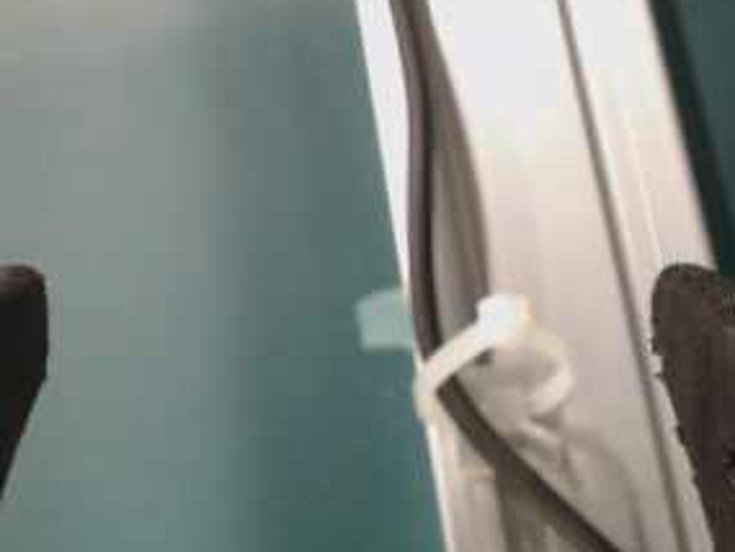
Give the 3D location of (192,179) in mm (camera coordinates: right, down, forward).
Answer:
(-39, -22, 373)

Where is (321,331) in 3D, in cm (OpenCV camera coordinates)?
(-1.0, 1.2, 35.5)

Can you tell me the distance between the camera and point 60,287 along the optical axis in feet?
1.201

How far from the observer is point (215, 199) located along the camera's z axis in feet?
1.215

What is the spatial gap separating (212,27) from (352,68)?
0.115 ft

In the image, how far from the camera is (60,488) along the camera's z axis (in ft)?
1.140

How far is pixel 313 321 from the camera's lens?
1.168 feet

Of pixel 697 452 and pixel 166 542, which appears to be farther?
pixel 166 542

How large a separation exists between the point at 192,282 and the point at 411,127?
59mm

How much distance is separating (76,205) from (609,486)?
139 mm

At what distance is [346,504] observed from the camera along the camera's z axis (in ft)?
1.112

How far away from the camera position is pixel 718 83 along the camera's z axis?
14.45 inches

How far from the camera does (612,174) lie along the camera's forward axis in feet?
1.119

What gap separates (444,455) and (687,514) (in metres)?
0.045

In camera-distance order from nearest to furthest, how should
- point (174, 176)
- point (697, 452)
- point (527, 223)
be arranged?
1. point (697, 452)
2. point (527, 223)
3. point (174, 176)

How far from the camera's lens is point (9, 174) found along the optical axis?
14.92 inches

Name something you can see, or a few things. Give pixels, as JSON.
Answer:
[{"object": "cord", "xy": [424, 254]}]

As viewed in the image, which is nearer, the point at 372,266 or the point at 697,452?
the point at 697,452
